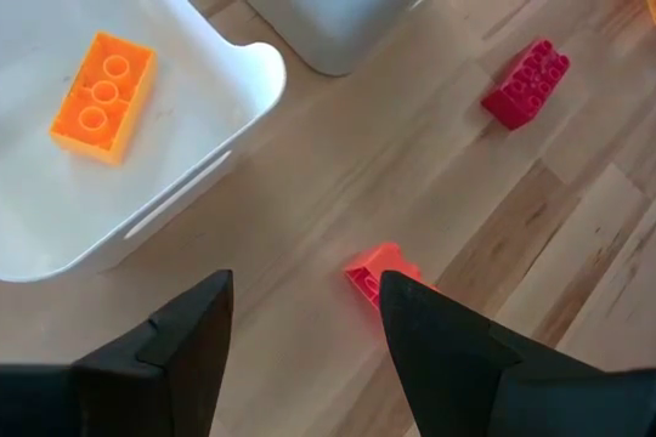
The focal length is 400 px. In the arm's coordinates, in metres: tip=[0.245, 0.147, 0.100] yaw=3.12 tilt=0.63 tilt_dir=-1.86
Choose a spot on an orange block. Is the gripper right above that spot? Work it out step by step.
Orange block: pixel (105, 94)
Going straight down, the gripper lands at: (255, 308)
Offset right in the picture: about -0.086 m
Offset up in the picture: about 0.108 m
Picture right, in the arm's axes = (cos(yaw), sin(yaw)) = (cos(3.12), sin(3.12)) = (-1.000, 0.022)
Picture up, in the arm's axes = (-sin(yaw), cos(yaw)) = (-0.022, -1.000)
Move = offset right * picture right + offset up * picture up = -0.086 * (-1.000, 0.022) + 0.108 * (-0.022, -1.000) = (0.084, -0.110) m
New position = tip + move = (0.245, 0.147) + (0.084, -0.110) = (0.329, 0.037) m
Length of the move = sqrt(0.084^2 + (-0.110)^2) = 0.138 m
Lined up (within 0.02 m)? 0.138 >= 0.02, so no
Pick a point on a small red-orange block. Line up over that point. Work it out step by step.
Small red-orange block: pixel (382, 256)
Going straight down, the gripper lands at: (255, 308)
Offset right in the picture: about 0.063 m
Offset up in the picture: about 0.026 m
Picture right, in the arm's axes = (cos(yaw), sin(yaw)) = (cos(3.12), sin(3.12)) = (-1.000, 0.022)
Picture up, in the arm's axes = (-sin(yaw), cos(yaw)) = (-0.022, -1.000)
Move = offset right * picture right + offset up * picture up = 0.063 * (-1.000, 0.022) + 0.026 * (-0.022, -1.000) = (-0.064, -0.025) m
New position = tip + move = (0.245, 0.147) + (-0.064, -0.025) = (0.181, 0.122) m
Length of the move = sqrt((-0.064)^2 + (-0.025)^2) = 0.069 m
Lined up to begin with (within 0.02 m)? 0.069 >= 0.02, so no
